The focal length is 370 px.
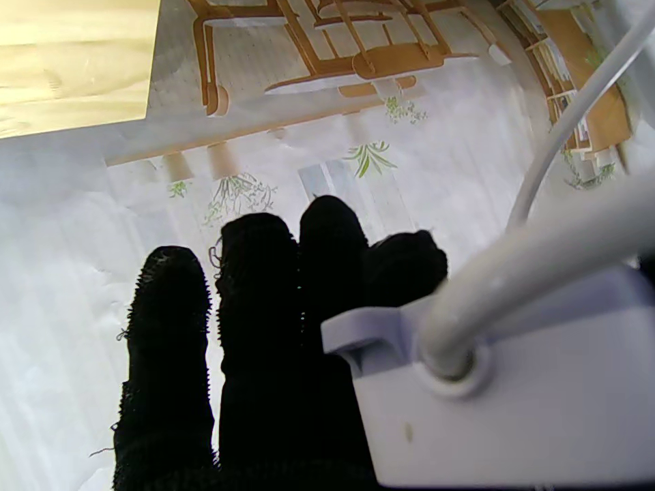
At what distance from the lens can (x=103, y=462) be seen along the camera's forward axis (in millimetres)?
447

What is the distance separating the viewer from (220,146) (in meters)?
0.528

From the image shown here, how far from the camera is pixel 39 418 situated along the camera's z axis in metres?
0.438

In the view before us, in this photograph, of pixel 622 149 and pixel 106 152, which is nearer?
pixel 106 152

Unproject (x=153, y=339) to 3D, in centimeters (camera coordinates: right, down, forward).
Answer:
(-4.6, 2.5, 10.2)

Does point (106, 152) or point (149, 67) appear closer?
point (149, 67)

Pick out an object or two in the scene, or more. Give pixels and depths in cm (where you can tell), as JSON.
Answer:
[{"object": "power strip", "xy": [528, 402], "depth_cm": 5.4}, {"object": "cord", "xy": [576, 102]}]

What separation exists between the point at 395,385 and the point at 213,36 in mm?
621

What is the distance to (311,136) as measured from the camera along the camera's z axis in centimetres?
56.1

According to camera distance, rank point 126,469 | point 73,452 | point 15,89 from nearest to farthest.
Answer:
point 126,469 < point 15,89 < point 73,452

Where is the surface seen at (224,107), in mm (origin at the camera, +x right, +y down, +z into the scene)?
(-144, -195, 540)

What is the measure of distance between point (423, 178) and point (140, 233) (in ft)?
1.364

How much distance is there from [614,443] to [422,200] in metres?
0.561

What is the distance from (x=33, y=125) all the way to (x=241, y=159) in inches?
11.06

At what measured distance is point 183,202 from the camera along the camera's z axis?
0.505m

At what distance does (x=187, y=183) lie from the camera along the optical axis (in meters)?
0.510

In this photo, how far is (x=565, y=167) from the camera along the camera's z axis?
73.6 centimetres

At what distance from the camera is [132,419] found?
0.097m
